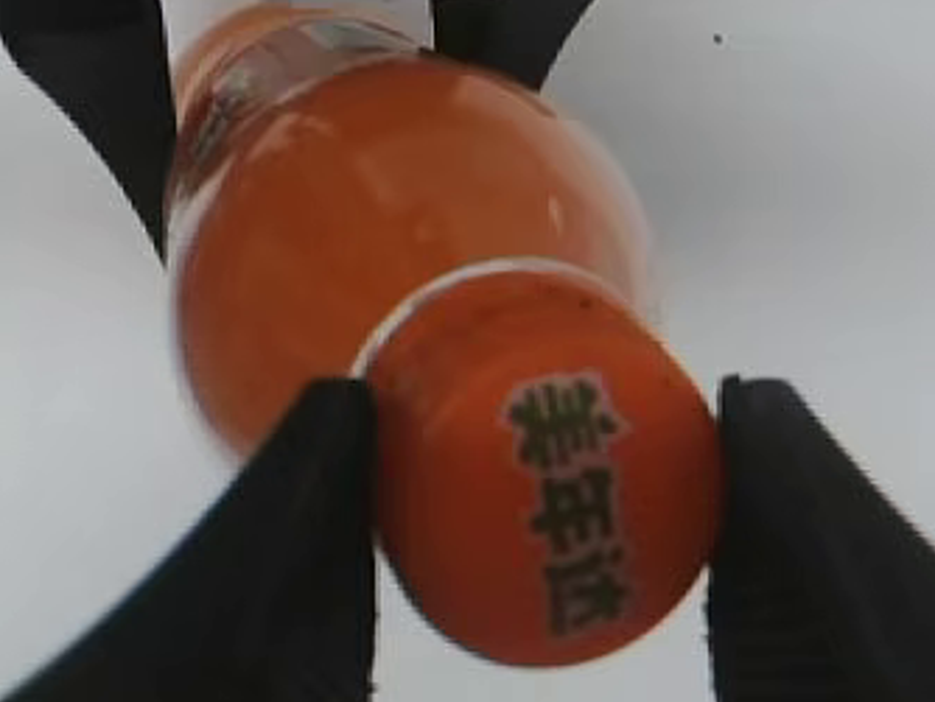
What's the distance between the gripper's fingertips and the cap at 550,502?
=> 1.3 centimetres
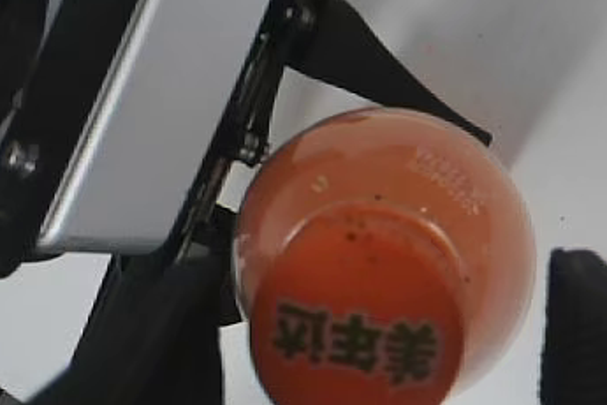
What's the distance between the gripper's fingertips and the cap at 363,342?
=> 0.7 centimetres
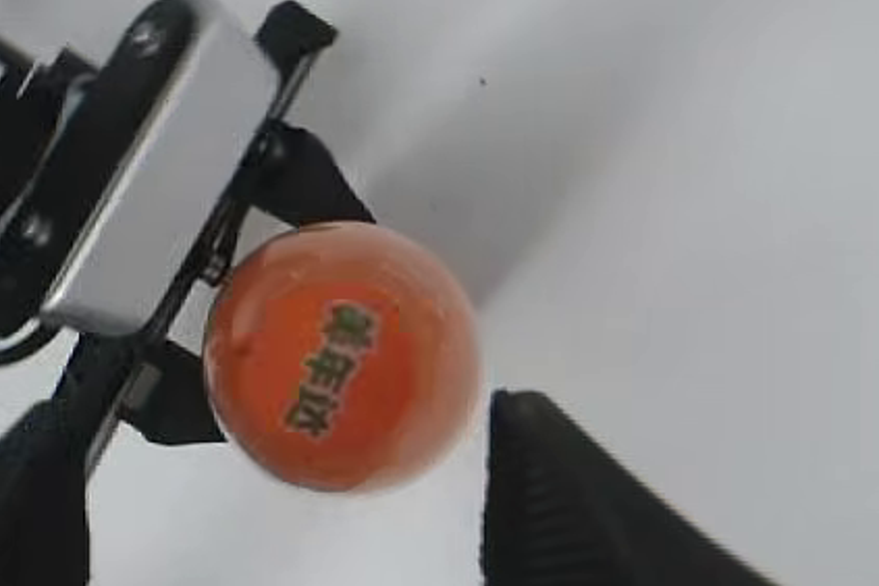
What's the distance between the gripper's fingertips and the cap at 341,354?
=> 4.5 centimetres
